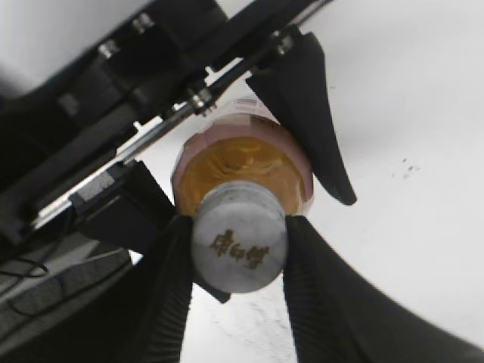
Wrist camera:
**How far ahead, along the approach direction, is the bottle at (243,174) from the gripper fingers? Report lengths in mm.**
around 27 mm

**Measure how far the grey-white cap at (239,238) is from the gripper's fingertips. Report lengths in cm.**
around 1.4 cm

